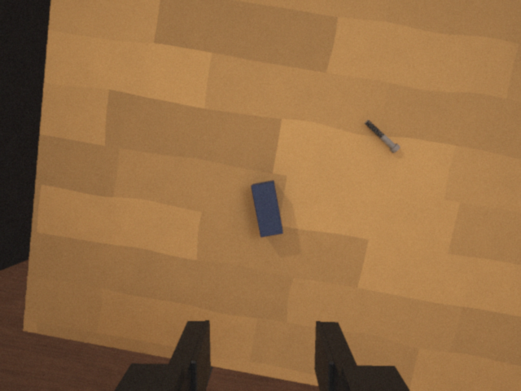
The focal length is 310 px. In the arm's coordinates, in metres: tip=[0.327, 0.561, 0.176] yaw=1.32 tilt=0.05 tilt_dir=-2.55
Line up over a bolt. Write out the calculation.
Bolt: at (383, 137)
Where the gripper would land: (270, 238)
Offset right in the picture ≈ 0.110 m
Offset up in the picture ≈ 0.103 m
Picture right, in the arm's axes = (cos(yaw), sin(yaw)) = (cos(1.32), sin(1.32)) = (0.248, 0.969)
Picture up, in the arm's axes = (-sin(yaw), cos(yaw)) = (-0.969, 0.248)
Move = offset right · picture right + offset up · picture up = 0.110 · (0.248, 0.969) + 0.103 · (-0.969, 0.248) = (-0.073, 0.132) m
Goal = tip + move = (0.327, 0.561) + (-0.073, 0.132) = (0.254, 0.693) m
Length of the move = √((-0.073)² + 0.132²) = 0.151 m
Lined up already (within 0.02 m)? 0.151 ≥ 0.02, so no
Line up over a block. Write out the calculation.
Block: at (267, 208)
Where the gripper would land: (270, 238)
Offset right in the picture ≈ -0.002 m
Offset up in the picture ≈ 0.035 m
Picture right, in the arm's axes = (cos(yaw), sin(yaw)) = (cos(1.32), sin(1.32)) = (0.248, 0.969)
Picture up, in the arm's axes = (-sin(yaw), cos(yaw)) = (-0.969, 0.248)
Move = offset right · picture right + offset up · picture up = -0.002 · (0.248, 0.969) + 0.035 · (-0.969, 0.248) = (-0.034, 0.007) m
Goal = tip + move = (0.327, 0.561) + (-0.034, 0.007) = (0.293, 0.568) m
Length of the move = √((-0.034)² + 0.007²) = 0.035 m
Lined up already (within 0.02 m)? 0.035 ≥ 0.02, so no
